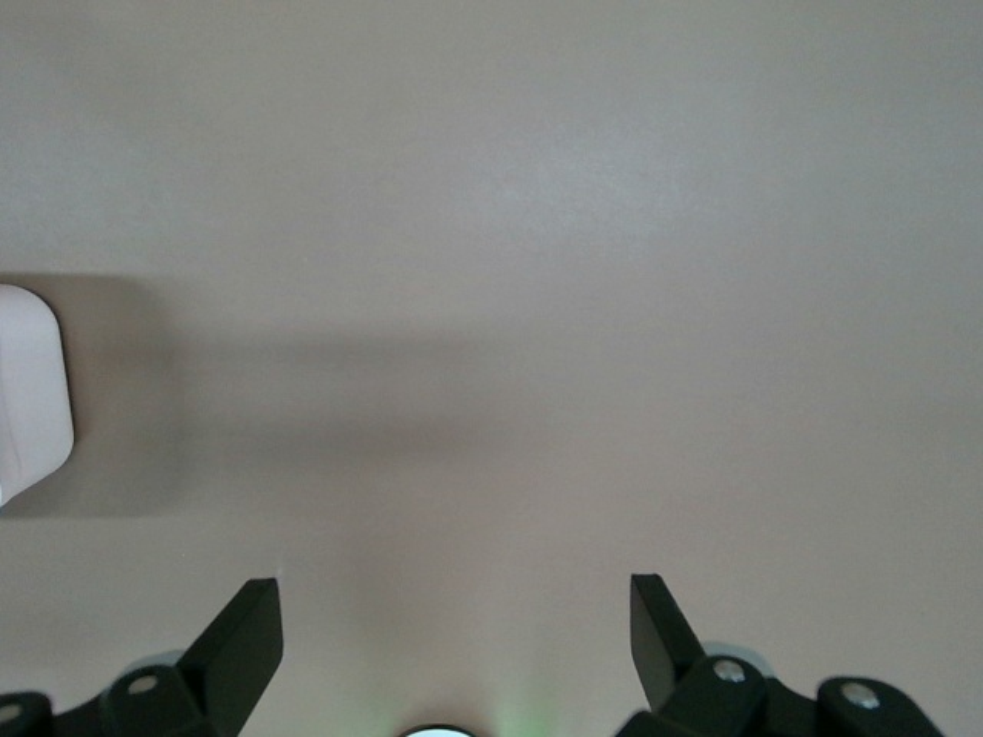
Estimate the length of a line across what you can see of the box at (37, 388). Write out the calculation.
Real size ≈ 17.8 cm
Edge pixels: (37, 295), (37, 482)
Apparent size = 482 - 295 = 187 px
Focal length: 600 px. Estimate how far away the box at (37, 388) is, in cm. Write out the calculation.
Distance from the camera = focal length · real size / apparent size = 600 · 17.8 / 187 = 57.1 cm
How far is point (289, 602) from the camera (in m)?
0.656
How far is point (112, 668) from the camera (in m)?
0.673
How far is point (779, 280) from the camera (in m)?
0.583
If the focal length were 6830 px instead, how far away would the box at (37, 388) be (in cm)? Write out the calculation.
Distance from the camera = focal length · real size / apparent size = 6830 · 17.8 / 187 = 650.1 cm
